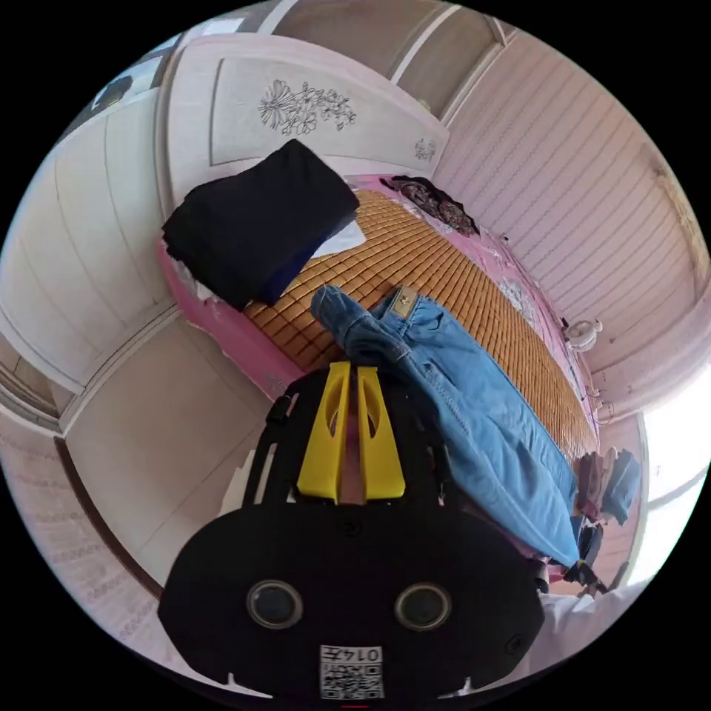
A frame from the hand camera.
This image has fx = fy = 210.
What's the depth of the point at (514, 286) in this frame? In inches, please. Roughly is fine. approximately 39 in
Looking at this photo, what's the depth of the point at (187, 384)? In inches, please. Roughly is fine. approximately 28 in
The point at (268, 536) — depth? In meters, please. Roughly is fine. approximately 0.04 m
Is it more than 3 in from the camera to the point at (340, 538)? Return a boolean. false
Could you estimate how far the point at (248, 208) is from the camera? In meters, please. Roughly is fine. approximately 0.27 m
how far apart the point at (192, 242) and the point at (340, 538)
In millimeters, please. approximately 409 mm
